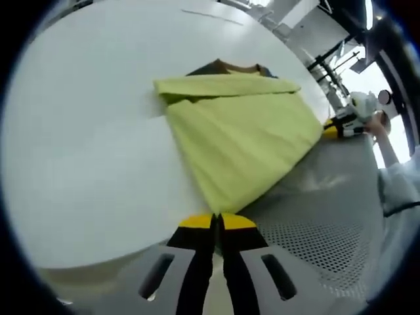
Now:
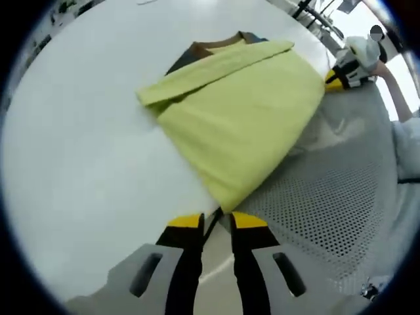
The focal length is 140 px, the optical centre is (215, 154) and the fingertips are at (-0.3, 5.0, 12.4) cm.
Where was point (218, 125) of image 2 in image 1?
[223, 134]
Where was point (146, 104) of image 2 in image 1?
[161, 92]
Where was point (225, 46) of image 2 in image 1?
[242, 72]
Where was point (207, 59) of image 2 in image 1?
[225, 76]
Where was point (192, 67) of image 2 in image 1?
[210, 78]
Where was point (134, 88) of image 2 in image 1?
[152, 78]
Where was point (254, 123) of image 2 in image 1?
[255, 144]
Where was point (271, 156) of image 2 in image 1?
[265, 178]
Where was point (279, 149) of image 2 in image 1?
[273, 174]
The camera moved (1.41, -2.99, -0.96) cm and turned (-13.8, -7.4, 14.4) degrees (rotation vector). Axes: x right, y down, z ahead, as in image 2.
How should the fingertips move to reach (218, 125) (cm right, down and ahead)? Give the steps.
Match in image 1: (223, 134)
Lens distortion: small
With the camera's turn undone = (223, 134) rotated by (13.8, 7.4, -14.4) degrees = (232, 93)
Shift in y = 93 - 125 = -32 px
Pixels from centre = 93 - 154 = -61 px
Depth = (focal length · move down - pixels from centre · move ahead) / shift = (140 · (-2.99) - (-61) · (-0.96)) / (-32) = (-418.6 - 58.56) / (-32) = -477.16 / (-32) = 14.9 cm
Right of the camera = (x - centre x) · depth / focal length = (218 - 215) · 14.9 / 140 = 0.3 cm
Down from the camera = (y - centre y) · depth / focal length = (125 - 154) · 14.9 / 140 = -3.1 cm
Offset = (right, down, depth) - fingertips = (0.3, -3.1, 14.9) - (-0.3, 5.0, 12.4) = (0.6, -8.1, 2.5) cm
Would the fingertips close on that exact spot? no
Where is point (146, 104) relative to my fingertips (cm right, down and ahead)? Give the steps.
Match in image 1: (161, 92)
Lens distortion: significant, but it mostly cancels in the depth
With the camera's turn undone = (161, 92) rotated by (13.8, 7.4, -14.4) degrees = (156, 66)
Shift in y = 66 - 104 = -38 px
Pixels from centre = 66 - 154 = -88 px
Depth = (focal length · move down - pixels from centre · move ahead) / shift = (140 · (-2.99) - (-88) · (-0.96)) / (-38) = (-418.6 - 84.48) / (-38) = -503.08 / (-38) = 13.2 cm
Right of the camera ≈ -7.5 cm
Down from the camera ≈ -5.4 cm
Offset = (right, down, depth) - fingertips = (-7.5, -5.4, 13.2) - (-0.3, 5.0, 12.4) = (-7.2, -10.4, 0.8) cm
Would the fingertips close on that exact spot? no
